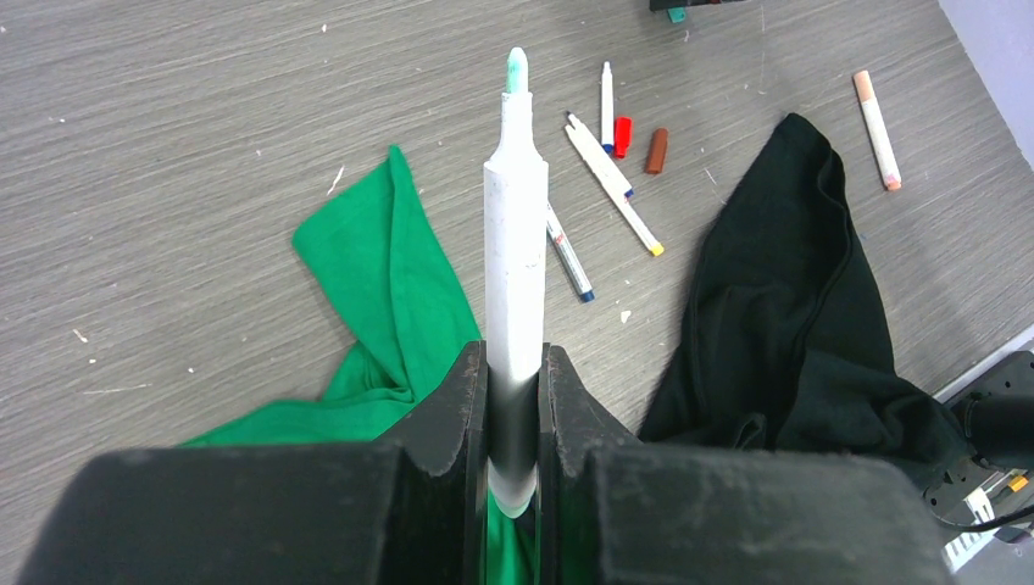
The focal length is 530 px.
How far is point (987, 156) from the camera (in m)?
0.549
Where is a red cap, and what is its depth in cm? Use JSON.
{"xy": [622, 124], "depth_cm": 43.7}
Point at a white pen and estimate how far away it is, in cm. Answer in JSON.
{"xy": [609, 76], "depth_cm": 44.4}
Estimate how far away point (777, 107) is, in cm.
49.1
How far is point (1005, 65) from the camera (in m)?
0.571
